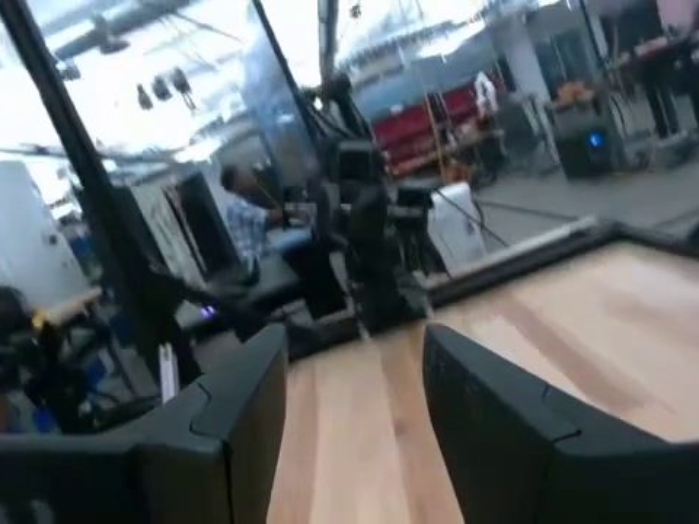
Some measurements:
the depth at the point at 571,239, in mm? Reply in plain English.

Relative to the camera, the point at 571,239 sits at a depth of 786 mm.

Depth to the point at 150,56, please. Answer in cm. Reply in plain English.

From where the picture was taken, the point at 150,56 is about 285.1 cm away.

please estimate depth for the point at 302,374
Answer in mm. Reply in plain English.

The depth of the point at 302,374 is 711 mm.

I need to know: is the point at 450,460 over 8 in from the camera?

no

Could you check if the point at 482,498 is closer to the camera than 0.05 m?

no

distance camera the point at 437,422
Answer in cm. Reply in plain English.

From the lens, the point at 437,422 is about 9.6 cm away.

